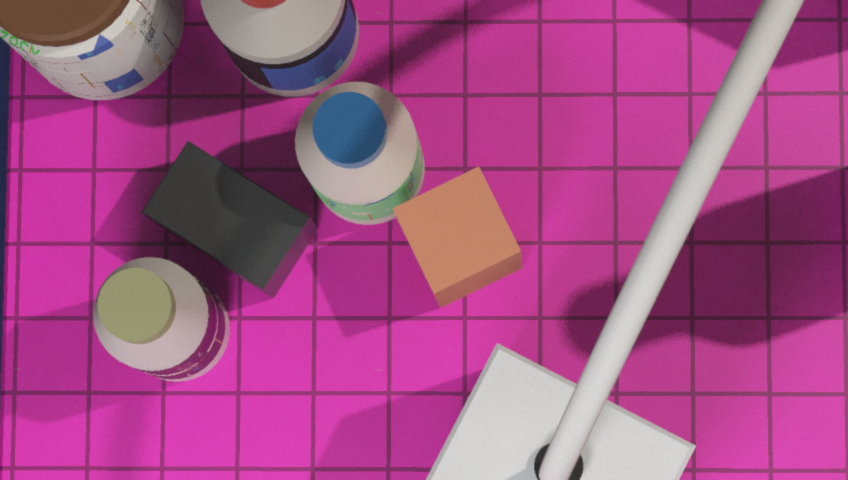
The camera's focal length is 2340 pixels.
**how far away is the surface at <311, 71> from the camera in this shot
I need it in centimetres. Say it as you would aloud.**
One hundred three centimetres

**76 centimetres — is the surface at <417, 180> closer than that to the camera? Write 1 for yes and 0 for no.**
0

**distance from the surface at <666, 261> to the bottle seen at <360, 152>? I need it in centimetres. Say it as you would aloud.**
Twenty-four centimetres

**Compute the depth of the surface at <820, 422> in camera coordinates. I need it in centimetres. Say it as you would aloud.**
One hundred four centimetres

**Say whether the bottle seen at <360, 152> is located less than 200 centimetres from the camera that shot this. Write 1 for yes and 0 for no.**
1

